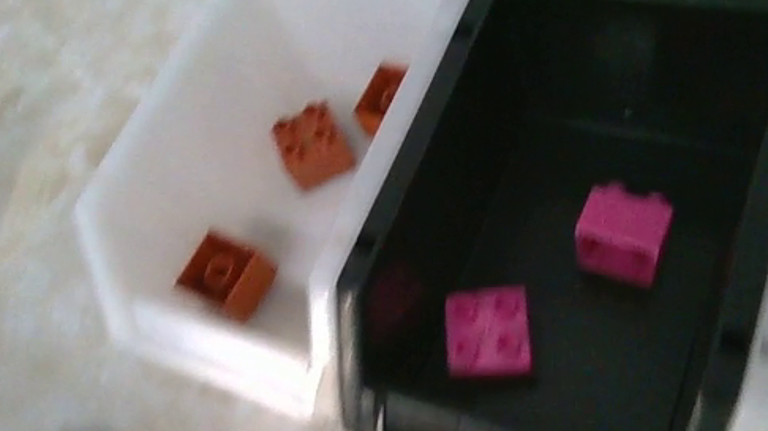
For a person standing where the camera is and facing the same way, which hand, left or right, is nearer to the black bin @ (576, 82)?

right

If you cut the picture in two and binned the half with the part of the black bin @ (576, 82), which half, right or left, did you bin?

right

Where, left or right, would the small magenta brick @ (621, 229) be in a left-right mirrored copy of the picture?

left

